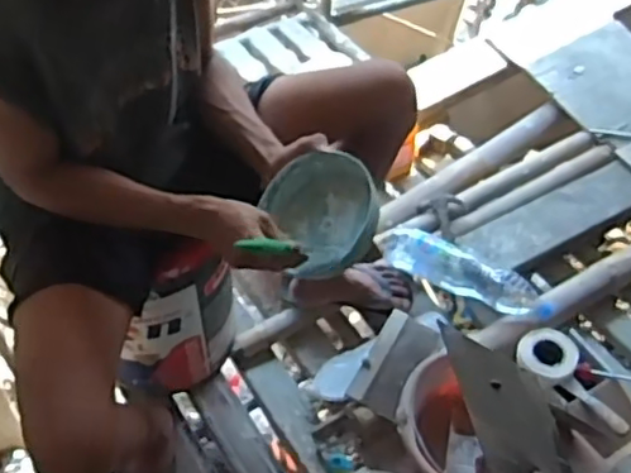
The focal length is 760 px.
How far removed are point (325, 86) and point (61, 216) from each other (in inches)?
17.94

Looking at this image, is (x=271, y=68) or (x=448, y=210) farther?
(x=271, y=68)

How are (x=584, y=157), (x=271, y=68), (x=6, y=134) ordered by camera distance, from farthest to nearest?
(x=271, y=68)
(x=584, y=157)
(x=6, y=134)

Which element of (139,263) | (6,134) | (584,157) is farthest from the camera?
(584,157)

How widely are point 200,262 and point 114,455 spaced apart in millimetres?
308

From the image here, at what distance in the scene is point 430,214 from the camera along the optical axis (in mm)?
1616

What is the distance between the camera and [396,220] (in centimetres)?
161.2

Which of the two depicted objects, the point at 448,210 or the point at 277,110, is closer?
the point at 277,110

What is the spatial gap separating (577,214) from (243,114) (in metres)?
0.856

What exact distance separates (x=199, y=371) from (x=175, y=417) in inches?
3.83

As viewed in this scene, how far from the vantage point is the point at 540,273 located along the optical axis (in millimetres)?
1586

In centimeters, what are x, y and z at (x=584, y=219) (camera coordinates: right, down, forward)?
(59.3, -3.8, 164.2)

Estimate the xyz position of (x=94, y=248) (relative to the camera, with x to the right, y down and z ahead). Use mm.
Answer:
(-317, 17, 1103)

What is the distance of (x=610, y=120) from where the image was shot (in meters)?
1.776

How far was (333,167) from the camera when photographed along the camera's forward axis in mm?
1042

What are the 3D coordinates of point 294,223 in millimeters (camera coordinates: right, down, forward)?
(-30, -19, 1065)

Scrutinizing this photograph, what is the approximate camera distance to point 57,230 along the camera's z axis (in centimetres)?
107.6

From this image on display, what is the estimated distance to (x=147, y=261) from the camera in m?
1.140

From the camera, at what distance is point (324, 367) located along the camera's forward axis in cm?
144.8

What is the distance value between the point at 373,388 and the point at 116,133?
0.644m

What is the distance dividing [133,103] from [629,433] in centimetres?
99.7

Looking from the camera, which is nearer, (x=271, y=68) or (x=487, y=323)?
(x=487, y=323)

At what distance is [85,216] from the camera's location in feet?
3.408
